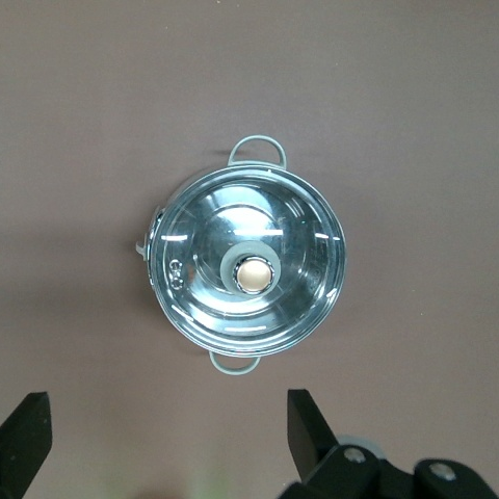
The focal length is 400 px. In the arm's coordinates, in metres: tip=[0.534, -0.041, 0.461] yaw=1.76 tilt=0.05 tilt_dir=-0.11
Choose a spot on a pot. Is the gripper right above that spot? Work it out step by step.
Pot: at (242, 252)
Spot straight below the gripper: (189, 249)
Gap right in the image ~ 0.062 m
Gap up in the image ~ 0.011 m
Image right, in the arm's axes = (cos(yaw), sin(yaw)) = (cos(1.76), sin(1.76)) = (-0.188, 0.982)
Image up, in the arm's axes = (-sin(yaw), cos(yaw)) = (-0.982, -0.188)
Move = gap right * image right + gap up * image up = 0.062 * (-0.188, 0.982) + 0.011 * (-0.982, -0.188) = (-0.022, 0.059) m
New position = tip + move = (0.534, -0.041) + (-0.022, 0.059) = (0.512, 0.018) m
Distance to move = sqrt((-0.022)**2 + 0.059**2) = 0.063 m
Lined up (within 0.02 m)? 0.063 >= 0.02, so no
